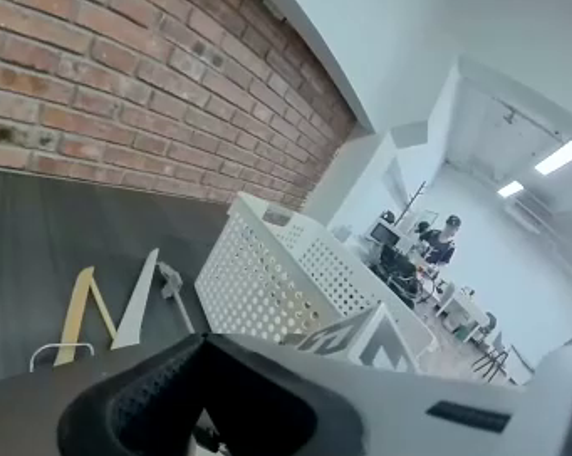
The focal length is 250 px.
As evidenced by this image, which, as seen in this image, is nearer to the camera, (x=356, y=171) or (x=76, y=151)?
(x=76, y=151)

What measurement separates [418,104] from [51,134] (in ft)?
5.50

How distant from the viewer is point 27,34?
0.743 feet

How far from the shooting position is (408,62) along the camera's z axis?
1267 mm

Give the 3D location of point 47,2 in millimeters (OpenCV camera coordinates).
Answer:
(-400, -432, 222)

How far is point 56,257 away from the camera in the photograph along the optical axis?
29.3cm

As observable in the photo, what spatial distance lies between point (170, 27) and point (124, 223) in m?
0.49

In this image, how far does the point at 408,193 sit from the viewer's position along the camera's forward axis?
11.797ft

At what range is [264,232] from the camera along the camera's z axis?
363mm

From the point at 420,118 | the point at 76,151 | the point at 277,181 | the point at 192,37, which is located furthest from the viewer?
the point at 420,118

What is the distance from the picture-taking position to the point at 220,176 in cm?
90.9

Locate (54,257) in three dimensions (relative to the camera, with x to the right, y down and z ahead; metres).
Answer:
(-0.358, 0.055, 0.290)

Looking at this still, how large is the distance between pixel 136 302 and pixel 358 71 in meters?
1.09

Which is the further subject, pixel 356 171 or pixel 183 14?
pixel 356 171

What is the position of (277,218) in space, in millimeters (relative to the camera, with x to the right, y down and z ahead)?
(-16, -19, 531)

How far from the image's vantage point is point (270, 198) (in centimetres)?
128.6

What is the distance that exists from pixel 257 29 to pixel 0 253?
2.777 feet

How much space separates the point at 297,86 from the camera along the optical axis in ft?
3.06

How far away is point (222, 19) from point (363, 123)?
1055 millimetres

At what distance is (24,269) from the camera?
0.23 meters

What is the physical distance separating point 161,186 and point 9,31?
0.59 meters

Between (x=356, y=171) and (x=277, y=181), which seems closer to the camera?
(x=277, y=181)

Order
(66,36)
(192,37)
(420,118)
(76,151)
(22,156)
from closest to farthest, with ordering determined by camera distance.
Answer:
1. (66,36)
2. (22,156)
3. (76,151)
4. (192,37)
5. (420,118)
